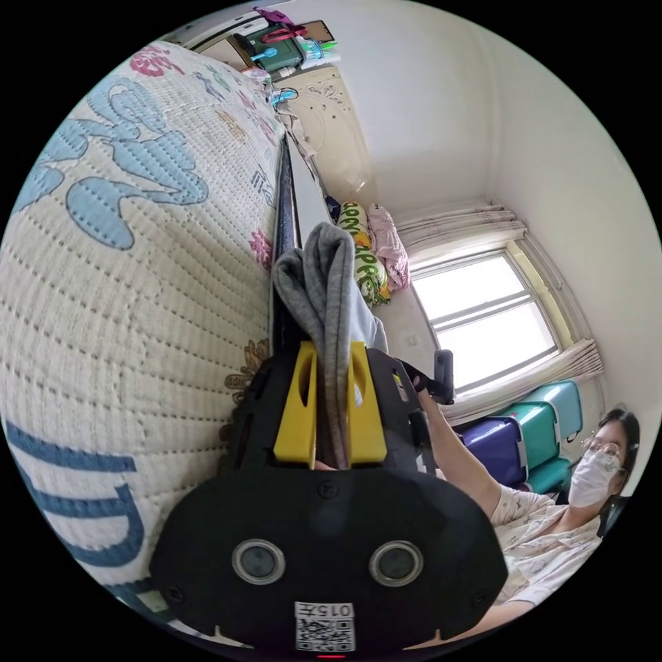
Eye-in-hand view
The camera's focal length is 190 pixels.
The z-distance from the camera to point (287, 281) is 123 mm.
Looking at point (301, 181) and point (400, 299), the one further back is point (400, 299).
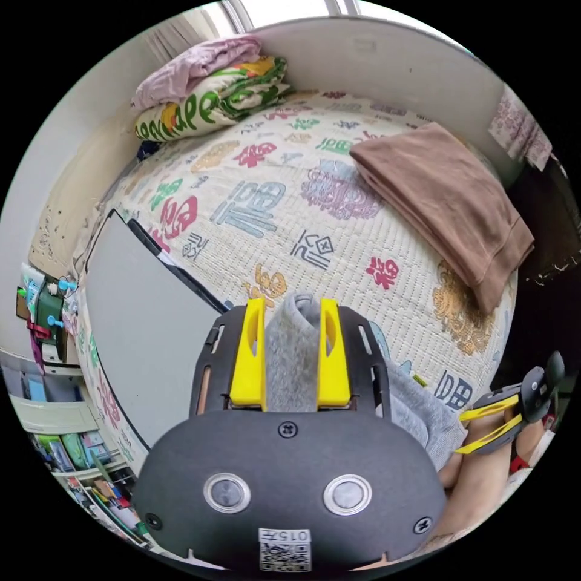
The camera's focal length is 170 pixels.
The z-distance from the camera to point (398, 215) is 246 mm.
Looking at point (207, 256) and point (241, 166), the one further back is point (241, 166).
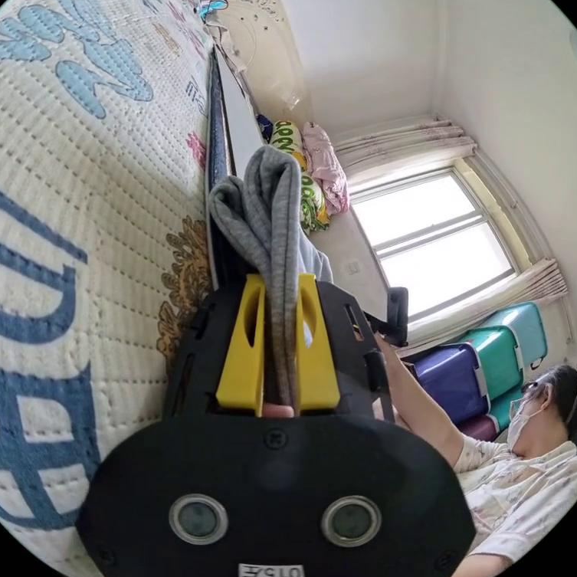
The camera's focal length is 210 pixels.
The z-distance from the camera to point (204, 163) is 186 mm.
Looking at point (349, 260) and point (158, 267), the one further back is point (349, 260).
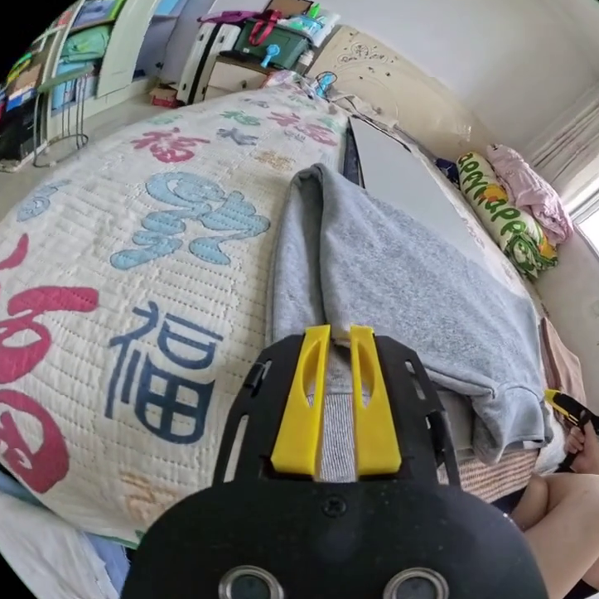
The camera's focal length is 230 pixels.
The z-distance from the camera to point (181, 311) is 175 mm.
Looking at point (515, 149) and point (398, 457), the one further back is point (515, 149).
